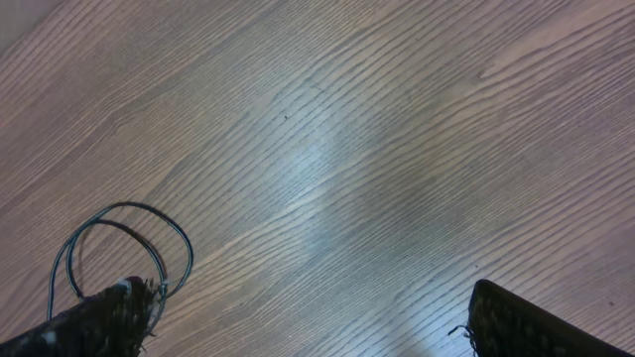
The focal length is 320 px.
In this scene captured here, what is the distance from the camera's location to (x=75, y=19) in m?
0.41

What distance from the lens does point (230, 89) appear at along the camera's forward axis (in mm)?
394

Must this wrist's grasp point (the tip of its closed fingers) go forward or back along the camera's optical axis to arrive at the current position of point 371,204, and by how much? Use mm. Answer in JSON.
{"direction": "forward", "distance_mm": 291}

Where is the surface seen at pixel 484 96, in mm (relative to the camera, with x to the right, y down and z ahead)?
(195, -93, 367)

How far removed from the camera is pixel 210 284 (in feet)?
1.35

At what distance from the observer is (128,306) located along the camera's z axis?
0.270 feet

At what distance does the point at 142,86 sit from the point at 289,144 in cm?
20.2

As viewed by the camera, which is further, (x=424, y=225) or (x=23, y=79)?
(x=23, y=79)

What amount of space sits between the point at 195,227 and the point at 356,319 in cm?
23.2

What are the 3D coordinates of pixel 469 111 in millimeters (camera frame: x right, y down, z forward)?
(179, -76, 370)

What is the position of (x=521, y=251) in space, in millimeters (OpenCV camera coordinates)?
(242, 87, 374)

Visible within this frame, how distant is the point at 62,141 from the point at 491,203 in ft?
1.79

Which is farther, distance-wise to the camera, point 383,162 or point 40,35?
point 40,35

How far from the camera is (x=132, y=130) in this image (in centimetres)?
40.9

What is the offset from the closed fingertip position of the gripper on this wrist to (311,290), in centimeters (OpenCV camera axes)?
(-0.4, 10.5, 30.5)

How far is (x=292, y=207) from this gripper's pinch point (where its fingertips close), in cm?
30.2

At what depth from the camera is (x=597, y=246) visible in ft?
1.20

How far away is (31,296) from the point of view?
436 mm

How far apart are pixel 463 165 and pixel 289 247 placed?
23.0cm

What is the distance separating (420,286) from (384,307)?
0.167 ft

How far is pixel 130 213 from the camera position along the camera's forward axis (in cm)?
41.5

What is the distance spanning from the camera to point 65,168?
1.379ft

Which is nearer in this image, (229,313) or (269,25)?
(269,25)

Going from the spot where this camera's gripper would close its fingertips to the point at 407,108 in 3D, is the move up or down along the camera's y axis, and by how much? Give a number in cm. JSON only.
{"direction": "up", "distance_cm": 11.5}

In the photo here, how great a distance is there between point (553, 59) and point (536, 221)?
185mm
